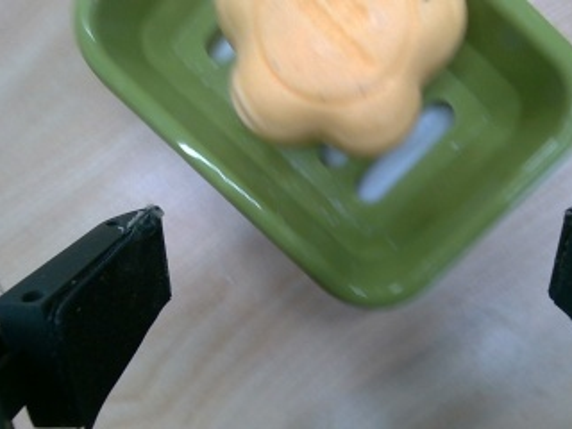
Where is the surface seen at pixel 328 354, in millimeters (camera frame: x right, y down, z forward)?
(17, 55, 151)

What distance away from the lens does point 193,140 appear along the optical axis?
10.2 centimetres

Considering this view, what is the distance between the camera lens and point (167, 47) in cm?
12.3

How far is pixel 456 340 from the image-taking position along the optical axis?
0.141m

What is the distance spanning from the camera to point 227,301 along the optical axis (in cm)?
15.5

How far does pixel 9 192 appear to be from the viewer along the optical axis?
16.7 cm

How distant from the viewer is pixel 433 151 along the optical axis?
4.92 inches

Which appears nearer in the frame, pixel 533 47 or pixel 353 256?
pixel 533 47

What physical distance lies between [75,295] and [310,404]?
4.71 inches

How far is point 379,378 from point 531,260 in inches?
2.83

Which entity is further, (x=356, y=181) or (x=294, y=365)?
(x=294, y=365)

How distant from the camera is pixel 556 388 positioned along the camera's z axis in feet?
0.448

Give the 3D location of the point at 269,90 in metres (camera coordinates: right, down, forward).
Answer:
(-0.004, -0.028, 0.089)

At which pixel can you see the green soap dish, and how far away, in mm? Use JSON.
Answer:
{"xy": [476, 179], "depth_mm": 113}

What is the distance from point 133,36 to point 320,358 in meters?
0.128

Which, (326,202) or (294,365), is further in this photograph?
(294,365)

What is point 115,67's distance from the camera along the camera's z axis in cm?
10.3

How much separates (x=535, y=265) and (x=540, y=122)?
5.7 centimetres
